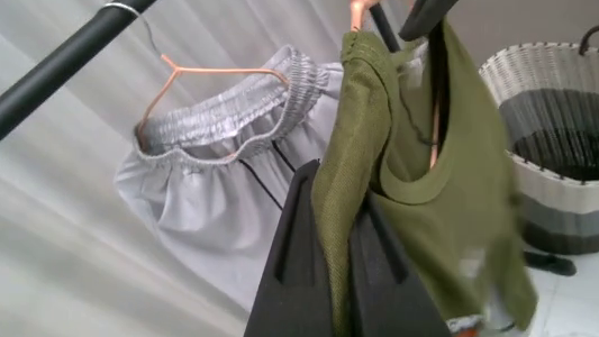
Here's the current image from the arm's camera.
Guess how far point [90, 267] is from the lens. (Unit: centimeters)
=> About 90.3 cm.
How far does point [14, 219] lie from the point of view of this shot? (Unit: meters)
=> Looks like 0.786 m.
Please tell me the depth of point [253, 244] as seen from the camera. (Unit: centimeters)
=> It's 59.2 cm away.
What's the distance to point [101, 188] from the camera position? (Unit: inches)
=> 35.7 in.
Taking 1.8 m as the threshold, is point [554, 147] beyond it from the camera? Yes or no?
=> no
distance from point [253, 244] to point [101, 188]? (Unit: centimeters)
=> Estimated: 53.5 cm.
